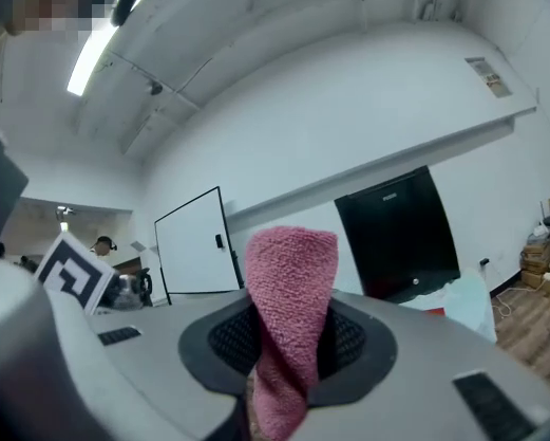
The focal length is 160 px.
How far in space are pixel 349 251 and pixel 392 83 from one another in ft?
4.518

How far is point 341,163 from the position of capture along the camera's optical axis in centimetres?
98.2

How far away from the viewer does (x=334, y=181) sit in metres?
1.124

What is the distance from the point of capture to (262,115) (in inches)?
49.47

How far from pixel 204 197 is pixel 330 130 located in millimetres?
1169

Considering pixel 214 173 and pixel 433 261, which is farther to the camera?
pixel 214 173

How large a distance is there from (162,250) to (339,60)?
2.661 meters

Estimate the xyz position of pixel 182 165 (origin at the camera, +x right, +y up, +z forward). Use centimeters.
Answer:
(-113.4, 64.0, 172.7)

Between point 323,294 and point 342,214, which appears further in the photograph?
point 342,214

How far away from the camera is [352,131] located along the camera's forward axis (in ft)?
3.094

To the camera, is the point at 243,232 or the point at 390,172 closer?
the point at 390,172

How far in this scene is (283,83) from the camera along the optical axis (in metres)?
1.173

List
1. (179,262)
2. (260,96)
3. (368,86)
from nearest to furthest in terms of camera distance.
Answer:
(368,86) → (260,96) → (179,262)

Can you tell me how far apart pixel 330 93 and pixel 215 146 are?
1.189 metres

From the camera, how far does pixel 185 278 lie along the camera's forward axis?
4.777ft

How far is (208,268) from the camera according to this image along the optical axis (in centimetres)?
130.2

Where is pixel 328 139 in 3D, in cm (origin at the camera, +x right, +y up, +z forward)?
(38.4, 58.6, 101.5)

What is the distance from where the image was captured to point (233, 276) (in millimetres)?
1184

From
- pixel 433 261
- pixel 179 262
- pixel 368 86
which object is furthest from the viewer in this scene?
pixel 179 262

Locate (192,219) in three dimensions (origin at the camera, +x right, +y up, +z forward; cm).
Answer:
(-75.9, 0.1, 139.6)

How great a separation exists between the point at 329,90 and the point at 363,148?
0.599 metres

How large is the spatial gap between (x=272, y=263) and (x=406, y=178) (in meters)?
0.619

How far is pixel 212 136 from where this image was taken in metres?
1.514
